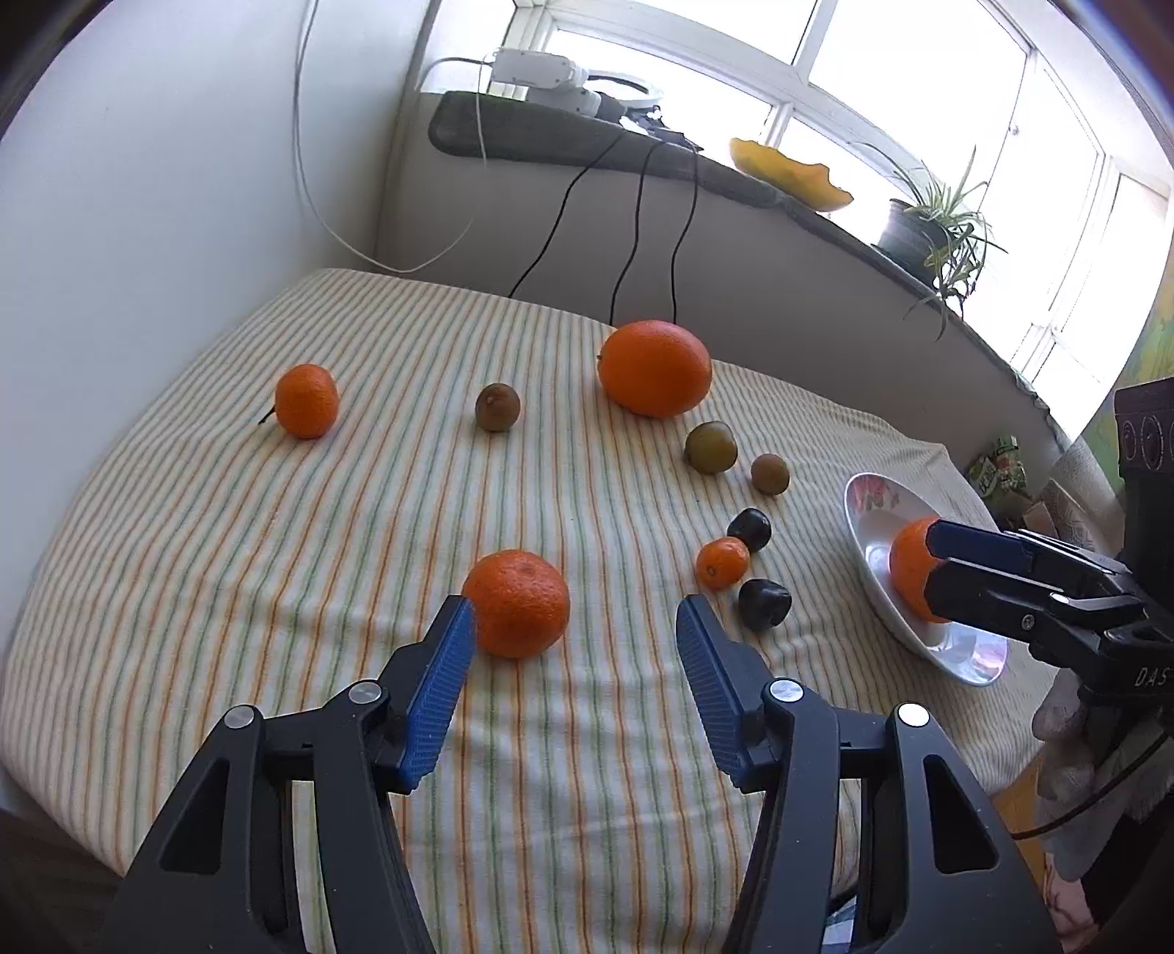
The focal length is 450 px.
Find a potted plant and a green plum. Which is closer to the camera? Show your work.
Potted plant: pixel (925, 228), depth ≈ 40.7 cm
Green plum: pixel (710, 446), depth ≈ 26.0 cm
Compare the depths: 26.0 < 40.7
Closer: green plum
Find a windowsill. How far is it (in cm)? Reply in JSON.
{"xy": [661, 155], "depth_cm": 40.0}
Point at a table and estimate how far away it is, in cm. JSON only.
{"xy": [221, 588], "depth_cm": 12.7}
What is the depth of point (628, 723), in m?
0.146
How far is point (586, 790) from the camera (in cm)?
12.3
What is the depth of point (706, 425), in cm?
26.7
